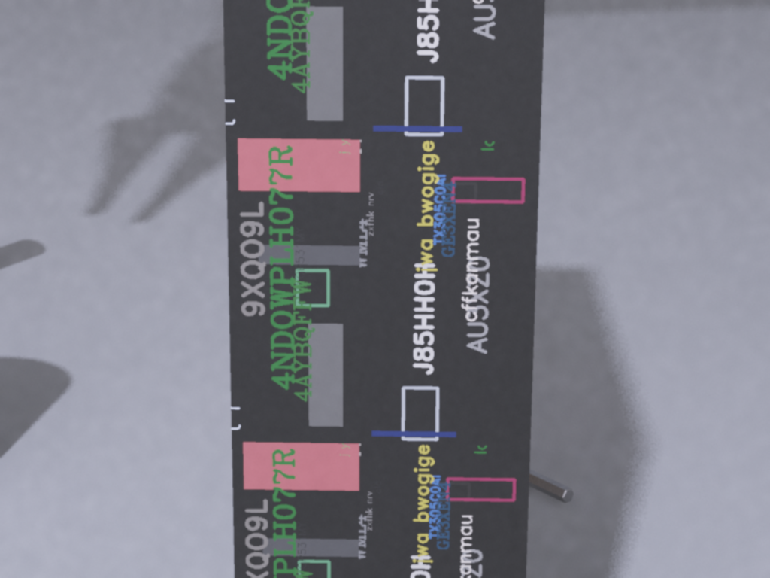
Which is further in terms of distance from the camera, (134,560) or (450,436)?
(134,560)

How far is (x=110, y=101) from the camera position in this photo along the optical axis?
132.3 cm

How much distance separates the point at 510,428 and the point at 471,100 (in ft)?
0.201

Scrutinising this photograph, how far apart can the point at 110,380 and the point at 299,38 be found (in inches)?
17.97

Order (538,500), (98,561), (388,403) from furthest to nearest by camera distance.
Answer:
(538,500) > (98,561) > (388,403)

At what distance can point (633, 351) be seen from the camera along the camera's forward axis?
0.785m

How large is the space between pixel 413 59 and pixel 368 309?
0.046 meters

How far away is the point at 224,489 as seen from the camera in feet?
2.090

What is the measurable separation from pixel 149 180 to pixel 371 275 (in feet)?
2.564

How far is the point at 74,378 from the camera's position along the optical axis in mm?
747

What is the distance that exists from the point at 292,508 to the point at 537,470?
33.3cm

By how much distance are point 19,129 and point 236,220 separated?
36.96 inches

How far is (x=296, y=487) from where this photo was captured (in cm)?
33.1

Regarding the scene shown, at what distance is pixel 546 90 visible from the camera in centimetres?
137.5

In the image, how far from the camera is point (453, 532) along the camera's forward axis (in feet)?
1.094

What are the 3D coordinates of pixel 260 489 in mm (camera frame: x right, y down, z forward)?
(-23, 37, 332)

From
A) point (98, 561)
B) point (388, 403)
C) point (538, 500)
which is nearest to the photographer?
point (388, 403)

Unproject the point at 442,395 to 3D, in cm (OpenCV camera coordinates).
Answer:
(1.0, 1.9, 32.6)

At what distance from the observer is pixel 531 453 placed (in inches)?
26.44

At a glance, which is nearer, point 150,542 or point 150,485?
point 150,542

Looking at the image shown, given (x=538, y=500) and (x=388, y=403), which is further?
(x=538, y=500)

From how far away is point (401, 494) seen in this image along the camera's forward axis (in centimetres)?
33.1

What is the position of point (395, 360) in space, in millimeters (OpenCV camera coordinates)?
(2, 13, 324)
